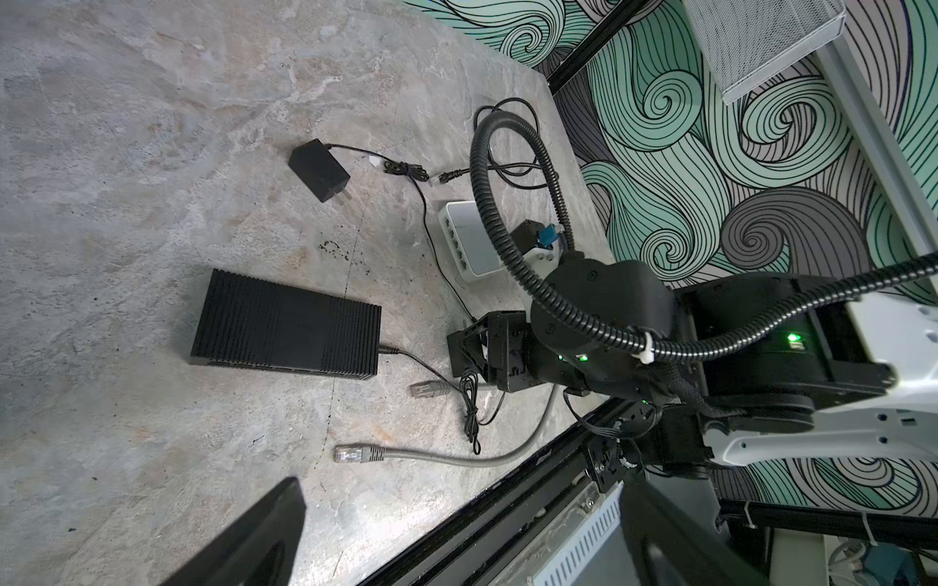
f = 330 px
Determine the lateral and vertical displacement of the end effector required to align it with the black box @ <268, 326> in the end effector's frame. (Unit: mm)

155 millimeters to the left, 50 millimeters down

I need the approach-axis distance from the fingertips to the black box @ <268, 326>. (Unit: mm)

Approx. 172 millimeters

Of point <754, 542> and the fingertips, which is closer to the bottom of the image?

Point <754, 542>

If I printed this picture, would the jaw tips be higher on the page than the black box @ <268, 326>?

No

